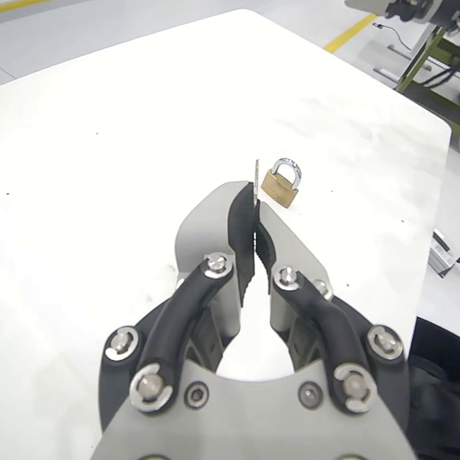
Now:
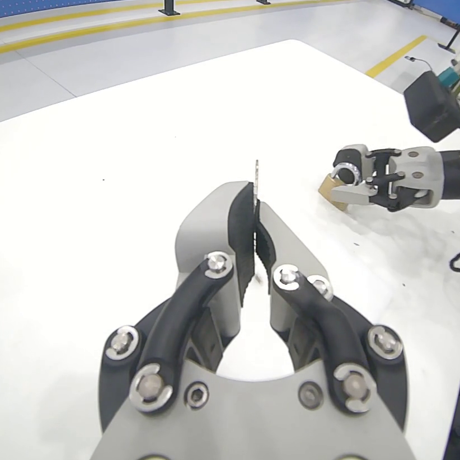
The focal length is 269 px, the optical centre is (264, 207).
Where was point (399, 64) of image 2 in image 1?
[367, 31]
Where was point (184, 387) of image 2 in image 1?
on the gripper
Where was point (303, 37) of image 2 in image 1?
[267, 2]
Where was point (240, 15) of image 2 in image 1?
out of view
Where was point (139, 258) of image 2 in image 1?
[53, 286]
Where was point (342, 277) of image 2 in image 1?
hidden
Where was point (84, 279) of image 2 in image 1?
out of view
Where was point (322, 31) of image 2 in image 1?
out of view
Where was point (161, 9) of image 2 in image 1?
out of view
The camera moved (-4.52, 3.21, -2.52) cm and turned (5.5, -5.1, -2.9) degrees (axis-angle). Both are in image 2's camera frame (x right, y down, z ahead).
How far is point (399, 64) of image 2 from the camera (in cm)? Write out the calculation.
Same point in image 1: (367, 31)
Lens distortion: too large to triangulate
Estimated depth ≈ 291.5 cm
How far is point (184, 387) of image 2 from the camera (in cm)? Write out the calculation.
Same point in image 1: it moves with the camera, so can't triangulate
Estimated depth ≈ 5.9 cm
